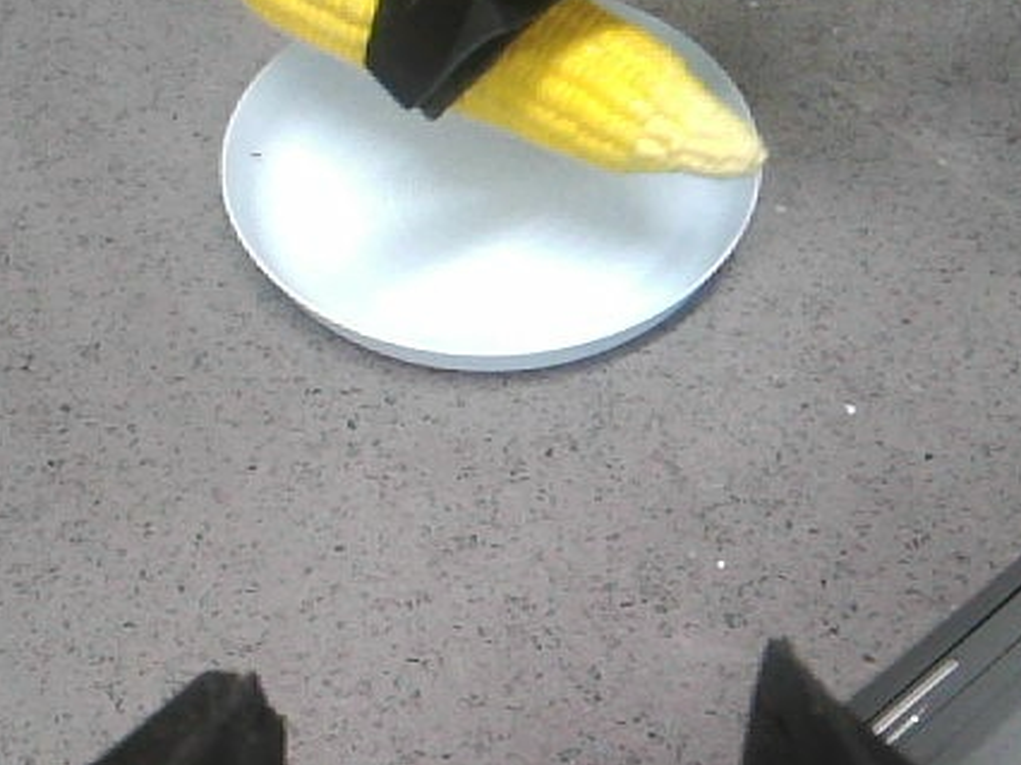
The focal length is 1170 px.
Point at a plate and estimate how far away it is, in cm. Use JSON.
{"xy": [449, 243], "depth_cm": 40.0}
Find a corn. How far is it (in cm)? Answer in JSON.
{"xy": [588, 85], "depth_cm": 33.5}
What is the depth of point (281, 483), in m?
0.352
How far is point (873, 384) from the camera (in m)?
0.372
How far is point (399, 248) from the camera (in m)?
0.399
